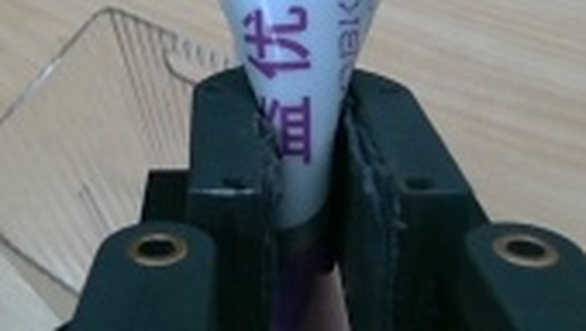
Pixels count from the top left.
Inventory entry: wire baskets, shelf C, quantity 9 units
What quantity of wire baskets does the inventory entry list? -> 9 units
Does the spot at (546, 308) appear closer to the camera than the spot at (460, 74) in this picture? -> Yes
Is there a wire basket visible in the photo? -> Yes
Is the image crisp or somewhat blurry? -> Somewhat blurry
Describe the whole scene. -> A dark gripper is holding a white tube with purple lettering between its two jaws. Behind it, a metal wire basket sits on a light wood-grain surface.
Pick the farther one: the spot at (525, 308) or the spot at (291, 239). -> The spot at (291, 239)
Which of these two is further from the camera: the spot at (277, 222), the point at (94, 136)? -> The point at (94, 136)
